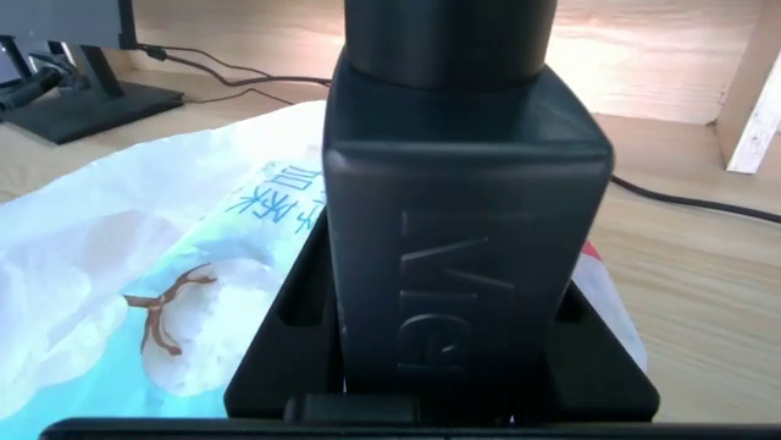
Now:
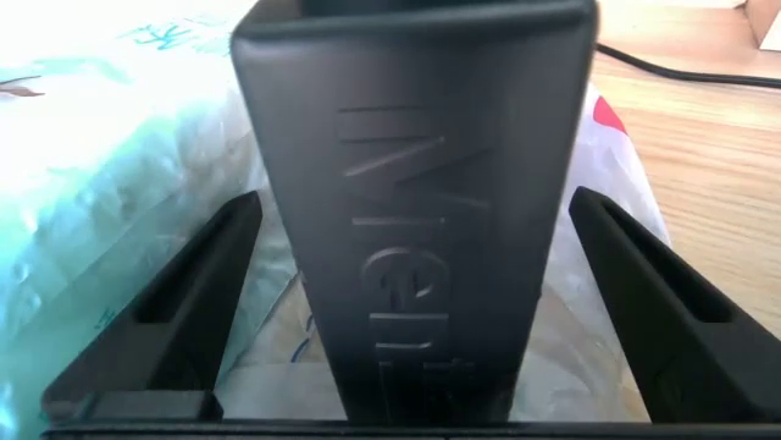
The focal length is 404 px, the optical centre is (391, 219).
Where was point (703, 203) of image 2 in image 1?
[673, 329]
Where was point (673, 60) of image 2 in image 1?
[651, 179]
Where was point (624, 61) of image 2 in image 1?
[608, 179]
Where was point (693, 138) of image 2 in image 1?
[667, 262]
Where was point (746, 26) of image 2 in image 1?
[715, 144]
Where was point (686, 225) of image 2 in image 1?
[658, 351]
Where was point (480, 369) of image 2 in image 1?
on the gripper
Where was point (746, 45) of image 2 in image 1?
[714, 165]
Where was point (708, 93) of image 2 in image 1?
[680, 215]
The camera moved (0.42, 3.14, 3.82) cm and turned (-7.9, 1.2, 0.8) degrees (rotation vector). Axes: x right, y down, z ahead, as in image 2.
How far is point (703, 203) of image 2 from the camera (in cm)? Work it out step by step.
Match in image 1: (673, 329)
Lens distortion: small
Corrected for the turn = (673, 329) rotated by (7.9, -1.2, -0.8) degrees = (654, 266)
Disparity in y = 266 − 203 = 63 px
Pixels from centre = 266 − 219 = 47 px
Depth = (focal length × move down − pixels from centre × move ahead) / disparity = (404 × 3.14 − 47 × 3.82) / 63 = (1268.56 − 179.54) / 63 = 1089.02 / 63 = 17.3 cm
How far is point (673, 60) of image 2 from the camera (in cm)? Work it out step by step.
Match in image 1: (651, 179)
Lens distortion: small
Corrected for the turn = (651, 179) rotated by (7.9, -1.2, -0.8) degrees = (644, 119)
Disparity in y = 119 − 60 = 59 px
Pixels from centre = 119 − 219 = -100 px
Depth = (focal length × move down − pixels from centre × move ahead) / disparity = (404 × 3.14 − (-100) × 3.82) / 59 = (1268.56 − (-382)) / 59 = 1650.56 / 59 = 28.0 cm
